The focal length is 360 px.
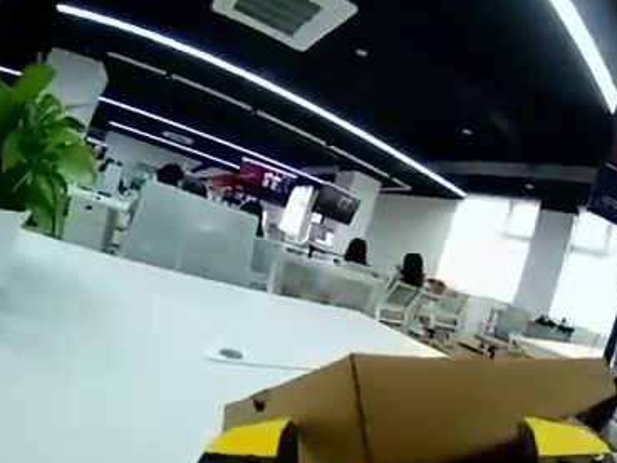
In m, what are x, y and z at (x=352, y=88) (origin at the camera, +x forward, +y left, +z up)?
(3.658, -0.415, 1.582)

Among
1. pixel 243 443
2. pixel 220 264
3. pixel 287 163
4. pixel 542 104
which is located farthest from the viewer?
pixel 287 163

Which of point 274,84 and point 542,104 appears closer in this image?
point 542,104

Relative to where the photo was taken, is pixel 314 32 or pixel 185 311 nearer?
pixel 185 311

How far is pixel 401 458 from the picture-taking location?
83 millimetres

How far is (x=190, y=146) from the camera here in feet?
19.693

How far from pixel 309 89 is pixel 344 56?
95.7cm

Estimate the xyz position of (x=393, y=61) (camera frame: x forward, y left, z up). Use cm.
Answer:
(292.0, -68.4, 158.0)

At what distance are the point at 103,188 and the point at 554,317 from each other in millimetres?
6526

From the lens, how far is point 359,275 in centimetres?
138.5

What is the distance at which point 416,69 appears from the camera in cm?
291.5

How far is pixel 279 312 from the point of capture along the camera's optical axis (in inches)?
37.40

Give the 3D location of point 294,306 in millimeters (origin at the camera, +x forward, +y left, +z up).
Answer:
(1102, 49, -232)

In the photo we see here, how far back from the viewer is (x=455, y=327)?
4290 millimetres

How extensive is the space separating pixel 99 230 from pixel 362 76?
2.860m

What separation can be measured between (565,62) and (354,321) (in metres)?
2.485

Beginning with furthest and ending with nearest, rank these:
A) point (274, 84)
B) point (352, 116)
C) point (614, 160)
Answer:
point (352, 116)
point (274, 84)
point (614, 160)

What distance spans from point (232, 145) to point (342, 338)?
5.590 meters

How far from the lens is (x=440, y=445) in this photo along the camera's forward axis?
0.296 feet

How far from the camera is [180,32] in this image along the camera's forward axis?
3.167 meters

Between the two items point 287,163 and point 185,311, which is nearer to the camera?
point 185,311

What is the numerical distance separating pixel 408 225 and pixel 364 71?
3034 millimetres

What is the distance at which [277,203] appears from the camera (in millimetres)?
3743
